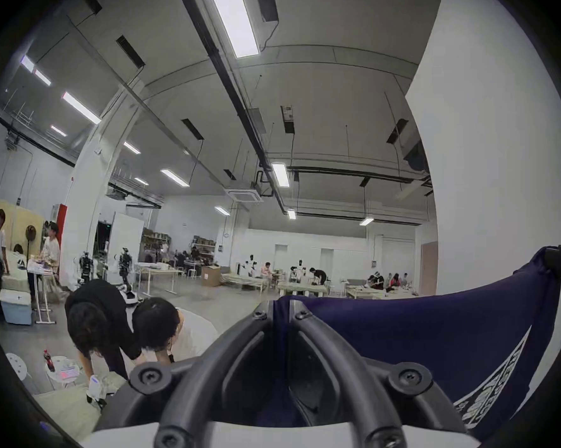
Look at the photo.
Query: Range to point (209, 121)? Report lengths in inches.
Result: 190.7
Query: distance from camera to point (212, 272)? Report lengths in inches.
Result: 270.7
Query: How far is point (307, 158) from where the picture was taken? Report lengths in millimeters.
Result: 6314
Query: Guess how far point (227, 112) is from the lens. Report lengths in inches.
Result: 177.6
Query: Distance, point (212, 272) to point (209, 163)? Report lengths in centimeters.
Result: 482.8
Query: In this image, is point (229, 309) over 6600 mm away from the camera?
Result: no
